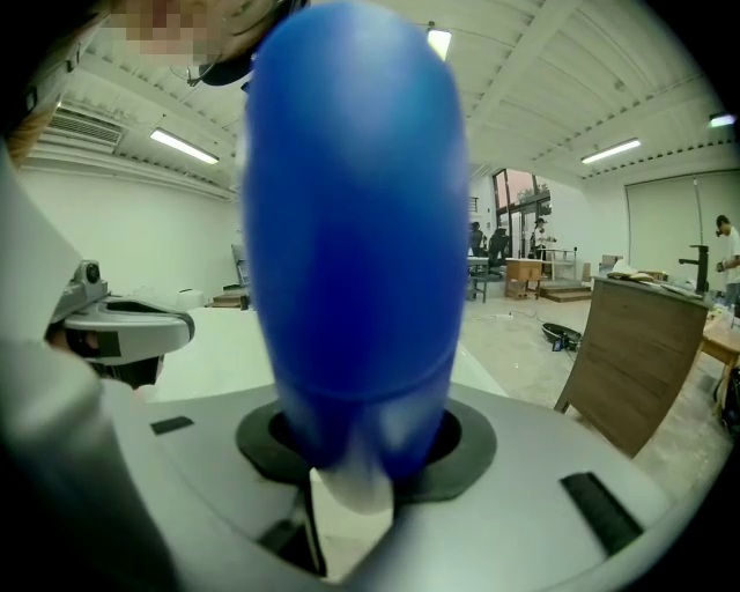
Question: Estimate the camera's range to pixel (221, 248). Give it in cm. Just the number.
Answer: 360.0

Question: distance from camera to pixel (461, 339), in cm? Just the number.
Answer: 164.5

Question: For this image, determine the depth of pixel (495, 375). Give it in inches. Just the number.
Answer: 41.4

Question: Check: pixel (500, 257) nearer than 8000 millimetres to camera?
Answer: Yes

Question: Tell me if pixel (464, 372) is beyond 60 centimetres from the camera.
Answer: No

